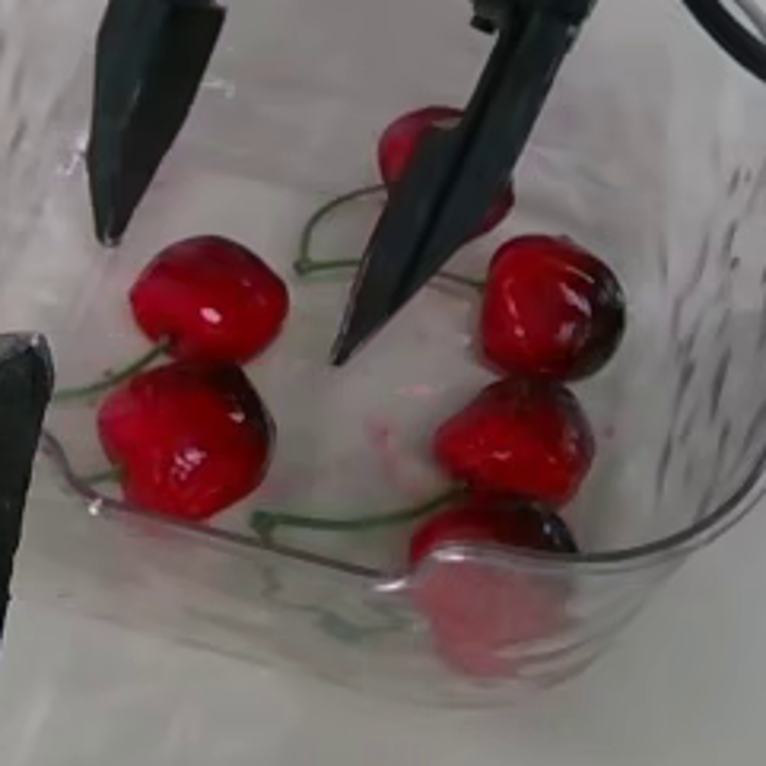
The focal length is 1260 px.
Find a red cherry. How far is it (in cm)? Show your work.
Location: (182, 427)
Edge pixels: (118, 473), (263, 400)
Apparent span = sqrt((263 - 118)^2 + (473 - 400)^2) = 162 px
Physical span: about 3.0 cm
Depth = focal length * physical span / apparent span = 1260 * 3.0 / 162 = 23.3 cm
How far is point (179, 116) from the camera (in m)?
0.258
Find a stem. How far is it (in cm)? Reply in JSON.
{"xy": [84, 392], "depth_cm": 25.5}
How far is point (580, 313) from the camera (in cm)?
25.7
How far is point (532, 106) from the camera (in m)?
0.215
